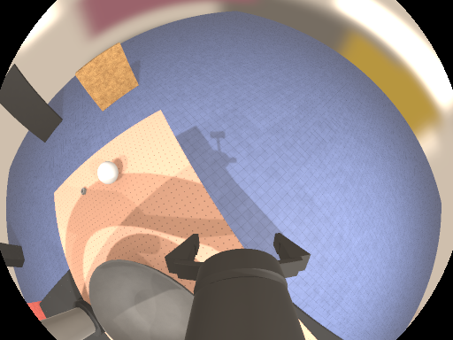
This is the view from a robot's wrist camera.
In a straight line, how far is the bowl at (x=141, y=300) from the fingertips?
(A) 31 cm
(B) 19 cm
B
How far off is the spot at (x=171, y=223) from whoever took this picture?
(A) 20 cm
(B) 30 cm
A
Tell me whether the ball sits left of the fingers.
(A) Yes
(B) No
A
To point the jaws dead-on at the spot at (x=135, y=158), how much should they move horizontally and vertically in the end effector's frame?
(A) 18 cm to the left, then 9 cm up
(B) 18 cm to the right, then 9 cm up
(C) 18 cm to the right, then 9 cm down
(D) 18 cm to the left, then 9 cm down
A
Compute the x-y correction (tool frame, no approach) needed to point the gripper at the spot at (x=171, y=223).
(A) 9 cm to the right, then 0 cm up
(B) 9 cm to the left, then 0 cm up
B
